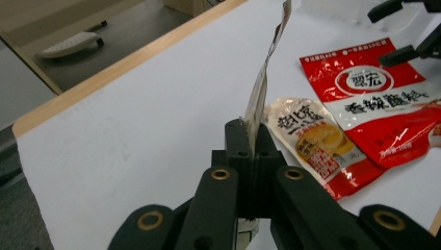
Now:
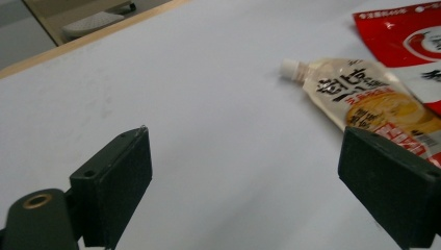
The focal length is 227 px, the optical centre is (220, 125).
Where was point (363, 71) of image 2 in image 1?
[308, 106]
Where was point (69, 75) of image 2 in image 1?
[85, 125]
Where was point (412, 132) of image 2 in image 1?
[333, 155]
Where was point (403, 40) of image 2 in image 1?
[334, 78]
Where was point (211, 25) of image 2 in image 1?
[194, 69]
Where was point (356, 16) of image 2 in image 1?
[302, 60]
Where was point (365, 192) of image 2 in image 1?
on the gripper
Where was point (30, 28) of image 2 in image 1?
[6, 59]
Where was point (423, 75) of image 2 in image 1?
[346, 107]
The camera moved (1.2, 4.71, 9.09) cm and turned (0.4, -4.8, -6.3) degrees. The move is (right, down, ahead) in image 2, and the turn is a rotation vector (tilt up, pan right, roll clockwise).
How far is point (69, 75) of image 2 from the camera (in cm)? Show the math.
Same point in image 1: (85, 125)
Lens distortion: small
Without the rotation = (85, 125) rotated by (-0.4, 4.8, 6.3) degrees = (110, 113)
Shift in x = 110 - 69 = 41 px
Pixels from centre = 110 - 220 = -110 px
Depth = (focal length * move right - pixels from centre * move ahead) / shift = (227 * 1.2 - (-110) * 9.09) / 41 = (272.4 - (-999.9)) / 41 = 1272.3 / 41 = 31.0 cm
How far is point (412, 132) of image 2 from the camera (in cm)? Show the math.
Same point in image 1: (333, 155)
Lens distortion: small
Without the rotation = (333, 155) rotated by (-0.4, 4.8, 6.3) degrees = (354, 172)
Shift in x = 354 - 412 = -58 px
Pixels from centre = 354 - 220 = 134 px
Depth = (focal length * move right - pixels from centre * move ahead) / shift = (227 * 1.2 - 134 * 9.09) / (-58) = (272.4 - 1218.06) / (-58) = -945.66 / (-58) = 16.3 cm
